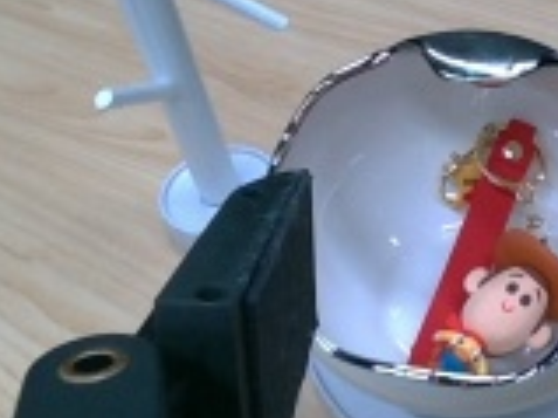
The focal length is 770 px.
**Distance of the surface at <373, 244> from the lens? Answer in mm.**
The depth is 313 millimetres.

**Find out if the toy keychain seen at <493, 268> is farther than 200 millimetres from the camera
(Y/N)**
Y

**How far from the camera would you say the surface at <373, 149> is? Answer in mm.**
306 millimetres.

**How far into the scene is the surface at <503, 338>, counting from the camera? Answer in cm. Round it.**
Depth: 25 centimetres.

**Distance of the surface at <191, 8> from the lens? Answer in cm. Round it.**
It's 51 centimetres away.

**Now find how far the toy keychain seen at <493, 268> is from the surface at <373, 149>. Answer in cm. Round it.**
Around 7 centimetres, point to point.

